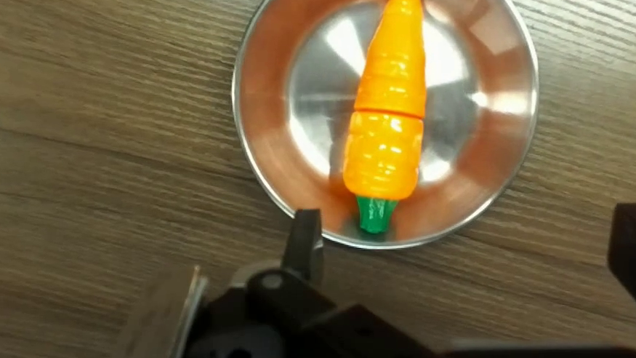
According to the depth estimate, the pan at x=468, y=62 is 0.258 m from the camera.
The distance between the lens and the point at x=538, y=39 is 0.260 m.
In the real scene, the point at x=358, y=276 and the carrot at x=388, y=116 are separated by 0.093 m, point to point.
